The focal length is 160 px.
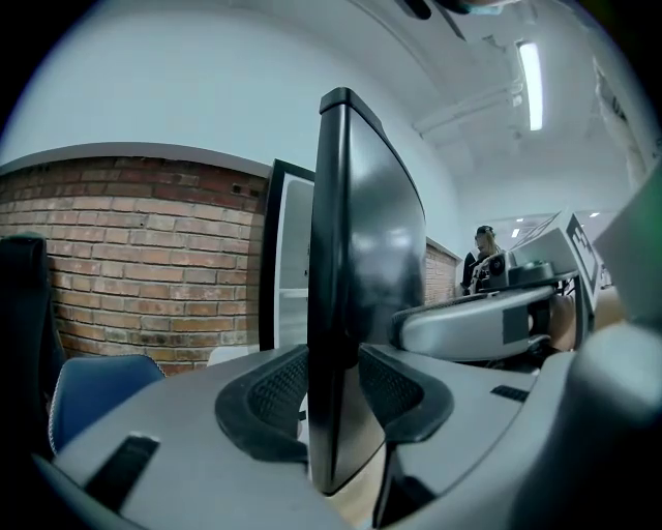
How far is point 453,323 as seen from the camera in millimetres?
72

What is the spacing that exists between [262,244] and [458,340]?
22.8 cm

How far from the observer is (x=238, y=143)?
415mm

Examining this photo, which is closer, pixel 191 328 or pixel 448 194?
pixel 191 328

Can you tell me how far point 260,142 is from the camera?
1.513ft

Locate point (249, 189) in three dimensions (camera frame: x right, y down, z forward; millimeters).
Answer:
(-346, -320, 566)

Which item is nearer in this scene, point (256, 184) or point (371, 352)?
point (371, 352)

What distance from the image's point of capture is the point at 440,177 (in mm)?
1664

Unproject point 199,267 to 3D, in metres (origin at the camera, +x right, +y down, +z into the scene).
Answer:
(-0.481, 0.002, 0.461)

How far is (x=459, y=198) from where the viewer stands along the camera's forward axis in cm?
223.2

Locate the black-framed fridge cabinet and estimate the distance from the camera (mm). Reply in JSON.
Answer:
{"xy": [275, 258], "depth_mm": 216}

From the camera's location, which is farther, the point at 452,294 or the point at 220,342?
the point at 452,294

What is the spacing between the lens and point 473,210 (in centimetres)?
209.0

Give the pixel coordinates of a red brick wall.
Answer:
(134, 258)

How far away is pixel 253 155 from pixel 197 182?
24.9 centimetres

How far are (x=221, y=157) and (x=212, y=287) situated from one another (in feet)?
1.517

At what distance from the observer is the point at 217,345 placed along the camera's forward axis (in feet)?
1.580

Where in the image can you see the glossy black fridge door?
[357,258]

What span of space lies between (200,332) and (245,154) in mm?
660

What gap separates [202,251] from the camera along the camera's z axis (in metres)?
0.468
